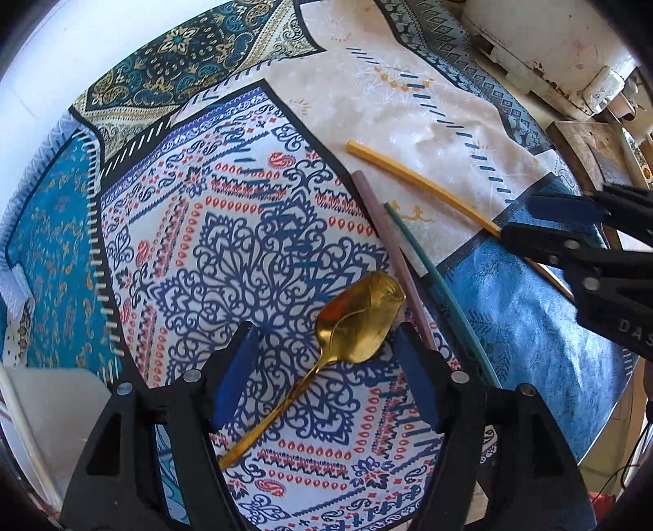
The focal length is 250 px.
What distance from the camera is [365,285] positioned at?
0.11m

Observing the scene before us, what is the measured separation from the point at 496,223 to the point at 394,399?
0.12 metres

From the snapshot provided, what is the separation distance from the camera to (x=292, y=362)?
4.65 inches

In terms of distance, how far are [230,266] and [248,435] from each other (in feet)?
0.31

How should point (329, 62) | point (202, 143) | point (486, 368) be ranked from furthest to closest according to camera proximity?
point (329, 62), point (202, 143), point (486, 368)

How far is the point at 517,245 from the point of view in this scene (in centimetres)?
10.6

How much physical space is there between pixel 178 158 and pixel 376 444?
22.2cm

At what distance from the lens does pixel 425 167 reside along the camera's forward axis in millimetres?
144

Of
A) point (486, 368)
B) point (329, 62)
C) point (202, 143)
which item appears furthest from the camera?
point (329, 62)

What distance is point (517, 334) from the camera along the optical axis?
0.12m

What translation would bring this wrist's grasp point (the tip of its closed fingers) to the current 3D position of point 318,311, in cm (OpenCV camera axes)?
(-0.4, -1.1, -0.6)

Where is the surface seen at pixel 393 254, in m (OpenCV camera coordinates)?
(0.034, -0.004, 0.128)

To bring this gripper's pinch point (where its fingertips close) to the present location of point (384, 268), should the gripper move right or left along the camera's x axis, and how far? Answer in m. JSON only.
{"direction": "right", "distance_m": 0.030}

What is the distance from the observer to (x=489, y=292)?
0.416 feet

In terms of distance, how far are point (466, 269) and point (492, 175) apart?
8.0 cm

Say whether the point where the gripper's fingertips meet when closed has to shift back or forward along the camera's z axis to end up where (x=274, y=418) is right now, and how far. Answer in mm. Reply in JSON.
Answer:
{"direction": "back", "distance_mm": 21}

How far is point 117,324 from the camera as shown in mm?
118

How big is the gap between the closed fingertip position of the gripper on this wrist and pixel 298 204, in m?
0.07

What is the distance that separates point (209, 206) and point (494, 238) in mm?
178

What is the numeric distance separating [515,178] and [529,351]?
127mm

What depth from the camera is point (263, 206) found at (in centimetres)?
13.6

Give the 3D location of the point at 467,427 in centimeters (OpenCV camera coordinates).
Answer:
(3.9, 4.6, 5.0)

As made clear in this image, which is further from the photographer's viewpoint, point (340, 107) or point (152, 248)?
point (340, 107)

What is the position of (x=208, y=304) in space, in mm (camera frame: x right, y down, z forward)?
(-64, 22, 124)

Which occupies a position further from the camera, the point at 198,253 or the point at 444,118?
the point at 444,118

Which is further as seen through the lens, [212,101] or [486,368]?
[212,101]

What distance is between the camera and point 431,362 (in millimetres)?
82
